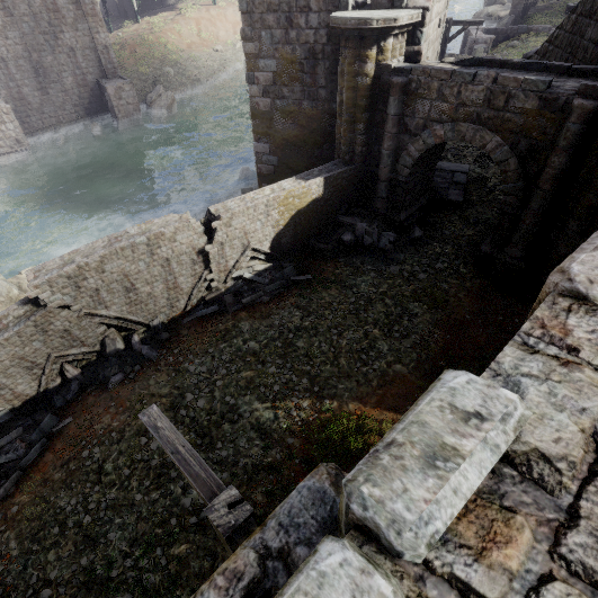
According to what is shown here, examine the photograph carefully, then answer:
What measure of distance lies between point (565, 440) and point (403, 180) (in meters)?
11.6

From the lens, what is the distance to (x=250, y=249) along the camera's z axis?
36.7 feet

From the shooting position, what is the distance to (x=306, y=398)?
28.8 feet

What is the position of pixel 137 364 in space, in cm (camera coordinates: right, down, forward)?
(-446, 180, 970)

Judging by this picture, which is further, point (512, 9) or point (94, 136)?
point (512, 9)

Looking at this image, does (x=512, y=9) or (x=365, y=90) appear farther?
(x=512, y=9)

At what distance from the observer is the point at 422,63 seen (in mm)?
11098

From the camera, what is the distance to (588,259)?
1.72 meters

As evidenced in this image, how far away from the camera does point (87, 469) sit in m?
7.85

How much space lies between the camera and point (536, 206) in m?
9.54

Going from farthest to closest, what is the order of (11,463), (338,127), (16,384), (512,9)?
(512,9) > (338,127) > (16,384) > (11,463)

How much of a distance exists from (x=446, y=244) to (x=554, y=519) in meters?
12.4

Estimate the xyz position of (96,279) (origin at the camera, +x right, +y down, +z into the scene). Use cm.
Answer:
(-524, -49, 901)

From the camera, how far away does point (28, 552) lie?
22.2 feet

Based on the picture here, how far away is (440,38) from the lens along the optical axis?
1504cm

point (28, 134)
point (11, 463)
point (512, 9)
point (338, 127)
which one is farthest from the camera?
point (512, 9)

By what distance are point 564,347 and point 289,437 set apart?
7.34 metres

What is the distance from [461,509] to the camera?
1.06m

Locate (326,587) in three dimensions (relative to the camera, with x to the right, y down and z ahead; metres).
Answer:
(0.06, 0.70, 0.88)

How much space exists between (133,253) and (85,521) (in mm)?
6114

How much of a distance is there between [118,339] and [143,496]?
169 inches

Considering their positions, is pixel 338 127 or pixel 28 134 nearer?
pixel 338 127

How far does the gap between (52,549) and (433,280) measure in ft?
37.1
